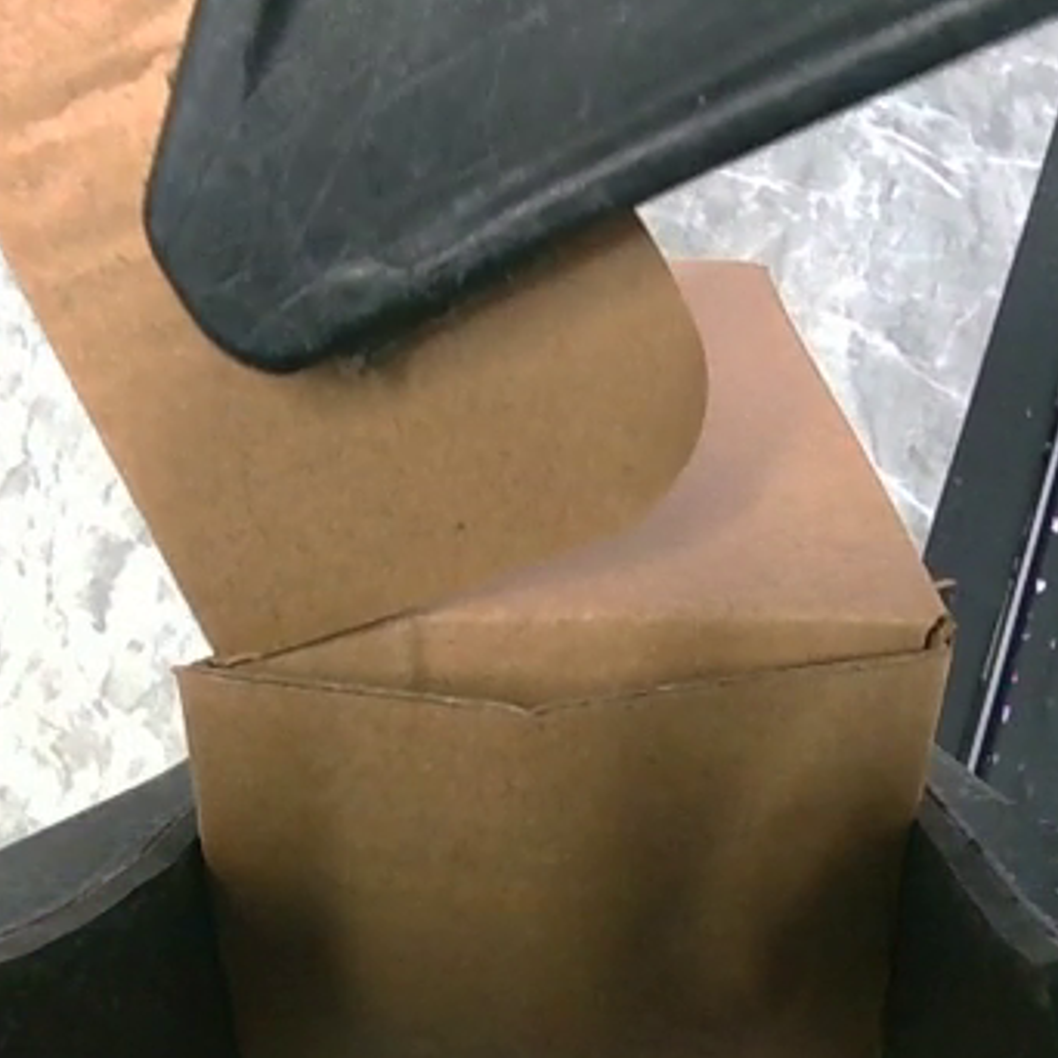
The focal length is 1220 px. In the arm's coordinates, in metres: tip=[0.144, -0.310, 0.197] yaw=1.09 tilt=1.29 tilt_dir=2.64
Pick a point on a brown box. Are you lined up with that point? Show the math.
Brown box: at (561, 713)
Where the gripper would land, going straight down: (594, 717)
Error right in the image: about -0.003 m
Error up in the image: about -0.018 m
Image right, in the arm's axes = (cos(yaw), sin(yaw)) = (cos(1.09), sin(1.09)) = (0.462, 0.887)
Image up, in the arm's axes = (-sin(yaw), cos(yaw)) = (-0.887, 0.462)
Move = error right * image right + error up * image up = -0.003 * (0.462, 0.887) + (-0.018) * (-0.887, 0.462) = (0.015, -0.011) m
Target = tip + move = (0.144, -0.310) + (0.015, -0.011) = (0.159, -0.321) m
Length of the move = sqrt(0.015^2 + (-0.011)^2) = 0.019 m
Lined up (within 0.02 m)? 0.019 < 0.02, so yes
